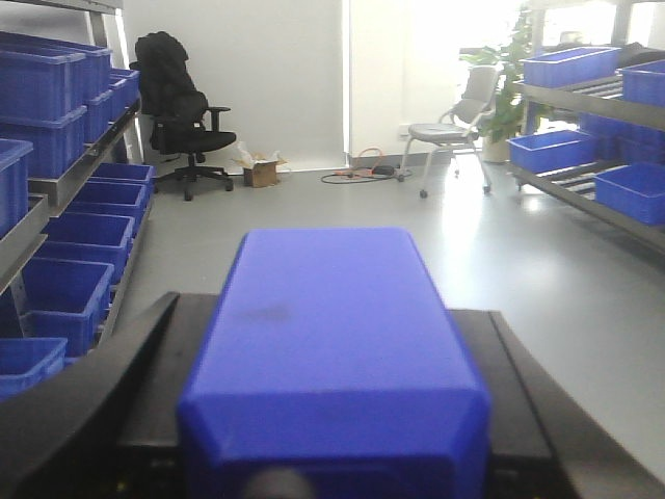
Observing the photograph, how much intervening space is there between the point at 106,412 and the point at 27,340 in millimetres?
1321

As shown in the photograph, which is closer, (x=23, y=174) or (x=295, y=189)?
(x=23, y=174)

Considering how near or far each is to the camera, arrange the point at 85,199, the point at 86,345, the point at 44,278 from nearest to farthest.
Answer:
the point at 86,345, the point at 44,278, the point at 85,199

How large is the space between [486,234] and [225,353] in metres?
2.981

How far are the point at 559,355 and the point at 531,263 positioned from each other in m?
0.774

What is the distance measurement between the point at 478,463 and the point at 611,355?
6.814 feet

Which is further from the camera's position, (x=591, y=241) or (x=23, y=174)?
(x=591, y=241)

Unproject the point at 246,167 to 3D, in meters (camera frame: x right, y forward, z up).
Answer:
(-0.541, 3.842, 0.440)

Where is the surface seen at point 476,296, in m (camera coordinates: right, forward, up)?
(0.686, 2.251, -0.306)

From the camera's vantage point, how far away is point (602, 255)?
2581mm

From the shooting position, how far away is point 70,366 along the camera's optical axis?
80 millimetres

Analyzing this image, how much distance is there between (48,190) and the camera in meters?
1.316

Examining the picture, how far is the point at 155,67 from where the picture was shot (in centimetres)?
353.4

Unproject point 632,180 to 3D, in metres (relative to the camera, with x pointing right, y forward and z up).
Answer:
(1.580, 2.616, 0.234)

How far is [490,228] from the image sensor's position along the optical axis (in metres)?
2.981

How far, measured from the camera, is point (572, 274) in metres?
2.403

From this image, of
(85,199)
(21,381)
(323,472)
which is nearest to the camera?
(323,472)

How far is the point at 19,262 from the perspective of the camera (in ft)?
3.534

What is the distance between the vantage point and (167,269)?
256.3cm

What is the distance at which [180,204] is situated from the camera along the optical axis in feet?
11.590

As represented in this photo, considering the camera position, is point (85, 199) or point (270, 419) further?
point (85, 199)

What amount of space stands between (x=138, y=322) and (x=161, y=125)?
3.667m
